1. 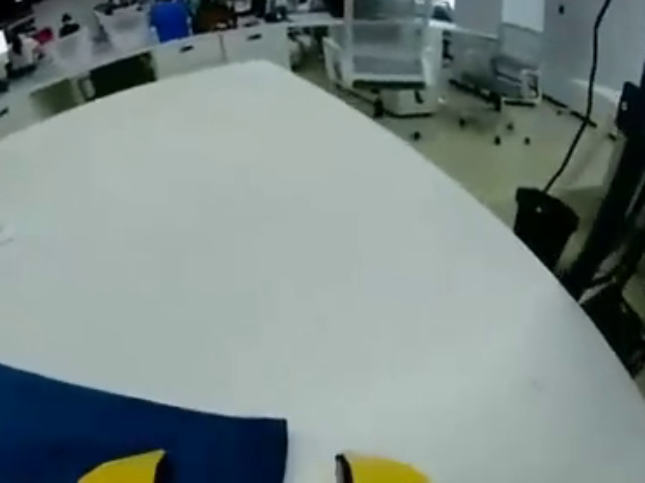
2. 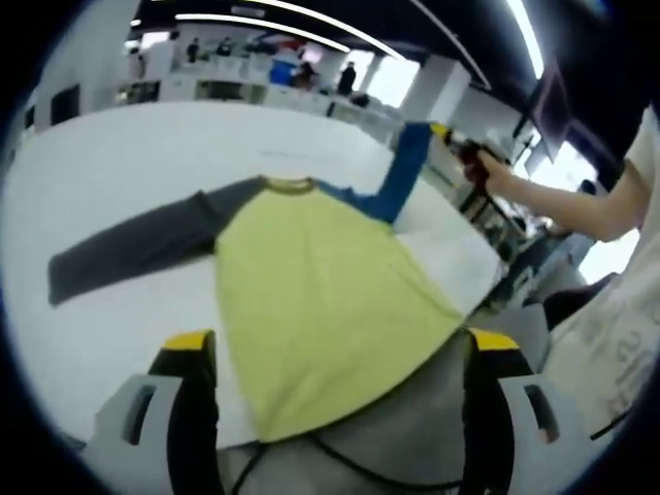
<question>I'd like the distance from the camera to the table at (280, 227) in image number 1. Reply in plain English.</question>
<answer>Estimated at 28.1 cm.</answer>
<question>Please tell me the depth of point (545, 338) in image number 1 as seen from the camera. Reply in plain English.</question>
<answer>Looks like 19.6 cm.</answer>
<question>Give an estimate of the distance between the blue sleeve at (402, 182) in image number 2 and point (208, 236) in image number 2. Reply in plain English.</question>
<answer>It's about 39.4 cm.</answer>
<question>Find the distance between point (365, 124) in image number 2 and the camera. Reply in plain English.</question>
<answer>220.0 cm from the camera.</answer>
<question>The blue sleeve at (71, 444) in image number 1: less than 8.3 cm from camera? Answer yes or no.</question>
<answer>no</answer>
